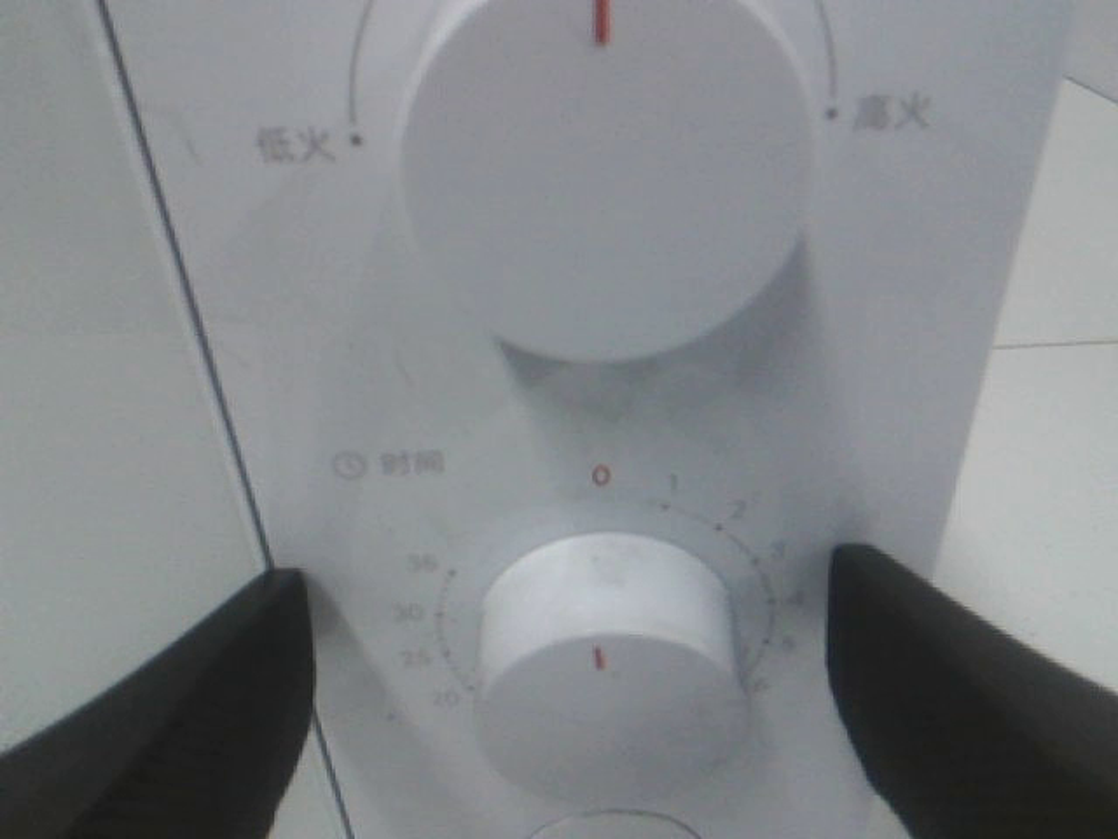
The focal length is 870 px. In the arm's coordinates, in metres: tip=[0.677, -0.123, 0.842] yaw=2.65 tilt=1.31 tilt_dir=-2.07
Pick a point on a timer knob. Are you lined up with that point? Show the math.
Timer knob: at (612, 700)
Spot straight below the gripper: (560, 614)
Gap right in the picture: about 0.007 m
Gap up in the picture: about -0.012 m
Picture right, in the arm's axes = (cos(yaw), sin(yaw)) = (cos(2.65), sin(2.65)) = (-0.882, 0.472)
Picture up, in the arm's axes = (-sin(yaw), cos(yaw)) = (-0.472, -0.882)
Move = gap right * picture right + gap up * picture up = 0.007 * (-0.882, 0.472) + (-0.012) * (-0.472, -0.882) = (-0.001, 0.014) m
Goal = tip + move = (0.677, -0.123) + (-0.001, 0.014) = (0.676, -0.109) m
Distance to move = sqrt((-0.001)^2 + 0.014^2) = 0.014 m
Lined up (within 0.02 m)? 0.014 < 0.02, so yes
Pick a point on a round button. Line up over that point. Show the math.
Round button: at (607, 173)
Spot straight below the gripper: (560, 614)
Gap right in the picture: about 0.002 m
Gap up in the picture: about -0.007 m, ignoring height (the point only appears above the landing spot because of the viewpoint)
Picture right, in the arm's axes = (cos(yaw), sin(yaw)) = (cos(2.65), sin(2.65)) = (-0.882, 0.472)
Picture up, in the arm's axes = (-sin(yaw), cos(yaw)) = (-0.472, -0.882)
Move = gap right * picture right + gap up * picture up = 0.002 * (-0.882, 0.472) + (-0.007) * (-0.472, -0.882) = (0.002, 0.007) m
Goal = tip + move = (0.677, -0.123) + (0.002, 0.007) = (0.679, -0.116) m
Distance to move = sqrt(0.002^2 + 0.007^2) = 0.007 m
Already lined up (within 0.02 m)? 0.007 < 0.02, so yes
